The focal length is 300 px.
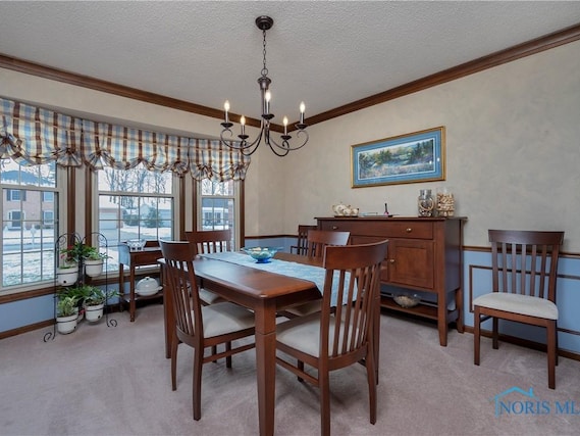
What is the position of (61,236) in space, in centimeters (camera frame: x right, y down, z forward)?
(-228, 18, 294)

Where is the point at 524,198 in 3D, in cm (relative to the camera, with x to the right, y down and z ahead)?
(196, -16, 264)

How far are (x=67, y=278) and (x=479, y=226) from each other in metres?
3.91

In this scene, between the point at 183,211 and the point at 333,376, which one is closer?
the point at 333,376

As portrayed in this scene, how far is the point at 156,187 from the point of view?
379 centimetres

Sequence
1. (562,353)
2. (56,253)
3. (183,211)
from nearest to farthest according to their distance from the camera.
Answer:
(562,353), (56,253), (183,211)

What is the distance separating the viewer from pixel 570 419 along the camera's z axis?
1711mm

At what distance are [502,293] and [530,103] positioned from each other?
5.15 ft

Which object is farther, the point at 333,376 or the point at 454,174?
the point at 454,174

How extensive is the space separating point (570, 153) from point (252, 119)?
3.39 m

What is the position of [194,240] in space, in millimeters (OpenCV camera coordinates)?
(-902, 211, 2817)

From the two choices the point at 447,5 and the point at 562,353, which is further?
the point at 562,353

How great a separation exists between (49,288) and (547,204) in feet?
14.9

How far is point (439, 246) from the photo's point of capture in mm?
2641

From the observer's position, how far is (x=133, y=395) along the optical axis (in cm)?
184

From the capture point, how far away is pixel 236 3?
199 cm

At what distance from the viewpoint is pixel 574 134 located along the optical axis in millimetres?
2418

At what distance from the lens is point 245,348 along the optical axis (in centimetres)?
185

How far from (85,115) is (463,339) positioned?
167 inches

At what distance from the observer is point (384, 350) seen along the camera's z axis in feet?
8.29

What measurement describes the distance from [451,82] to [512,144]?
32.8 inches

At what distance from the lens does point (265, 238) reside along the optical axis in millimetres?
4590

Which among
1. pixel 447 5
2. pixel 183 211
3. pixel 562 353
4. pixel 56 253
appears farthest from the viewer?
pixel 183 211
